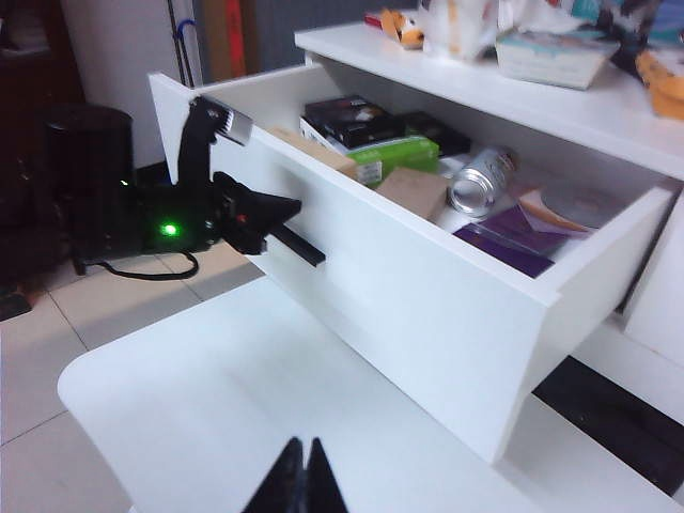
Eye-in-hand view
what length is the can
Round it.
0.11 m.
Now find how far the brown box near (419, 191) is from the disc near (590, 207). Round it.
0.21 m.
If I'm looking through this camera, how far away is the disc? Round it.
0.59 m.
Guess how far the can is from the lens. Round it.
0.62 m.
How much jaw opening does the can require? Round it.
0.06 m.
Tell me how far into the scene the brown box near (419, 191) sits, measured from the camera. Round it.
0.65 m.
